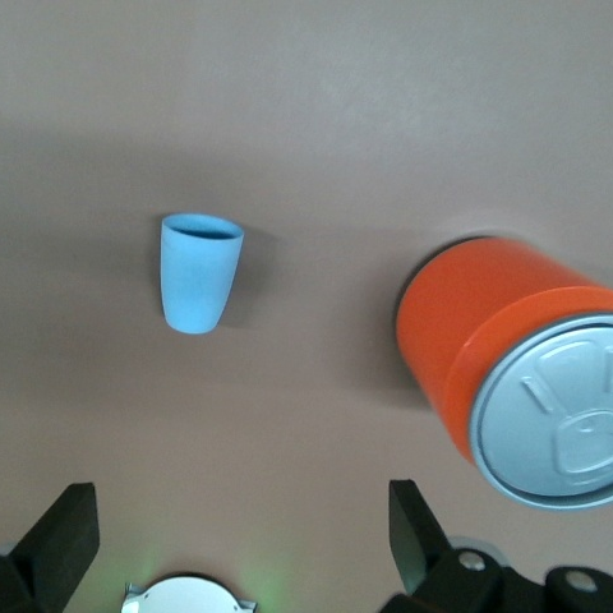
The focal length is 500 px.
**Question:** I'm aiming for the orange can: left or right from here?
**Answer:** Right

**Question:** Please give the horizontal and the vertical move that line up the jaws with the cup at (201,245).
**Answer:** Left 0.055 metres, up 0.083 metres

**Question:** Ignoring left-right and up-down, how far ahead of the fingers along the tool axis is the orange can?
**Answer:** Around 0.185 metres

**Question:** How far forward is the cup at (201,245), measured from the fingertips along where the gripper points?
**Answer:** Around 0.301 metres

